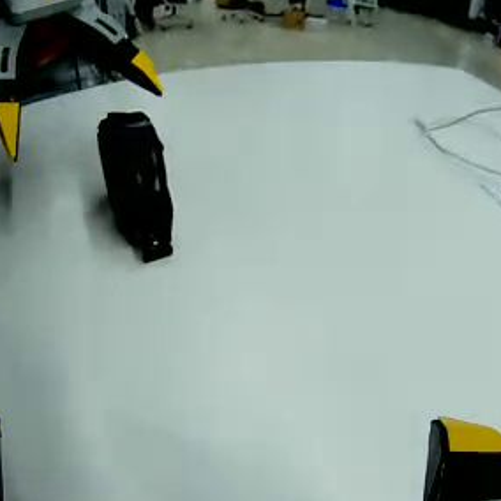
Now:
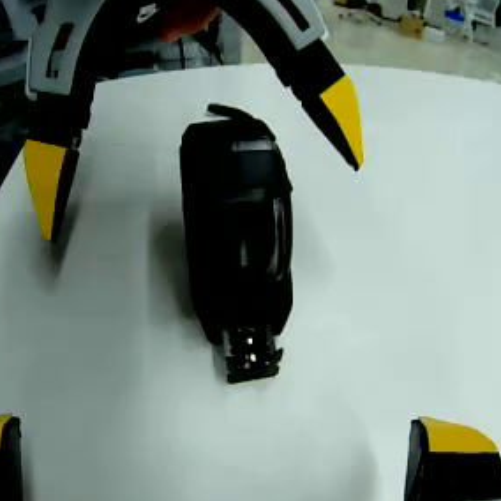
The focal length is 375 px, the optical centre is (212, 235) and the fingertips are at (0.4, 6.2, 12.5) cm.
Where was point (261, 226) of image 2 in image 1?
[146, 164]
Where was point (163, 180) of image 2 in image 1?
[86, 164]
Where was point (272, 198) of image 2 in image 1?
[150, 150]
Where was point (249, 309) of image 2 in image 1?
[150, 213]
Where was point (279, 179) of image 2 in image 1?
[154, 140]
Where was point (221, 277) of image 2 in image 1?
[132, 195]
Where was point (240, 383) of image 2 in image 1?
[151, 262]
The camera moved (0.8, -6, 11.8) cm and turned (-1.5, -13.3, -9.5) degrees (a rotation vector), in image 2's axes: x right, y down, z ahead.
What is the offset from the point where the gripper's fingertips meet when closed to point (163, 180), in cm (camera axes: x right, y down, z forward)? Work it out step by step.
Same point in image 1: (86, 164)
Lens distortion: too large to triangulate
Depth by eye: about 26.9 cm
Right of the camera = (x - centre x) * depth / focal length = (163 - 212) * 26.9 / 375 = -3.5 cm
Down from the camera = (y - centre y) * depth / focal length = (180 - 235) * 26.9 / 375 = -3.9 cm
From the fingertips = (right, down, depth) - fingertips = (-3.5, -3.9, 26.9) - (0.4, 6.2, 12.5) = (-3.9, -10.1, 14.4) cm
If I closed now, would that point be between the fingertips? no
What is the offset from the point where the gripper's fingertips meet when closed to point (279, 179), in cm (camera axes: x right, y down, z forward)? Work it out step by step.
Same point in image 1: (154, 140)
Lens distortion: too large to triangulate
Depth by eye: about 14.6 cm
Right of the camera = (x - centre x) * depth / focal length = (279 - 212) * 14.6 / 375 = 2.6 cm
Down from the camera = (y - centre y) * depth / focal length = (179 - 235) * 14.6 / 375 = -2.2 cm
From the fingertips = (right, down, depth) - fingertips = (2.6, -2.2, 14.6) - (0.4, 6.2, 12.5) = (2.2, -8.4, 2.1) cm
If I closed now, would that point be between the fingertips? no
